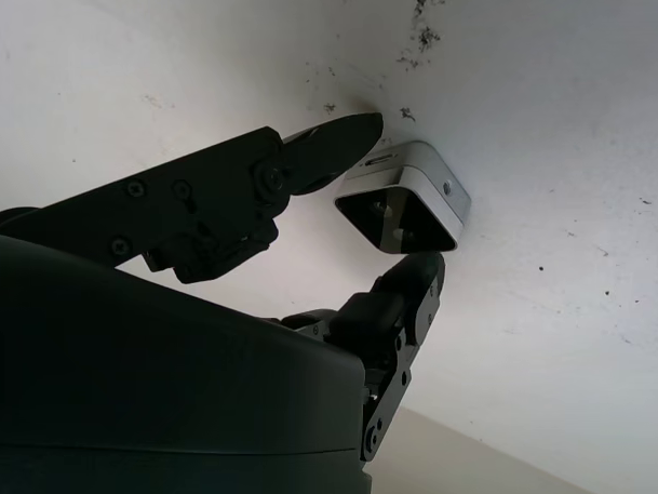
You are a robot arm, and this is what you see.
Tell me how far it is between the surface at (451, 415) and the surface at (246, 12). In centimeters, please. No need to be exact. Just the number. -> 49
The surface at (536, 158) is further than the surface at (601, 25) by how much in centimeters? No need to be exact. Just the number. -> 4
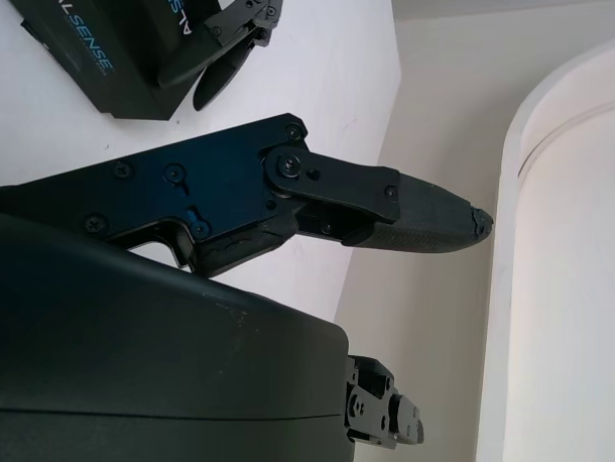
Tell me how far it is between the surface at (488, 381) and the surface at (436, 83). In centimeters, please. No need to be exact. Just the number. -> 82
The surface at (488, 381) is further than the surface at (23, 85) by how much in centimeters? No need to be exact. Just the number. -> 34
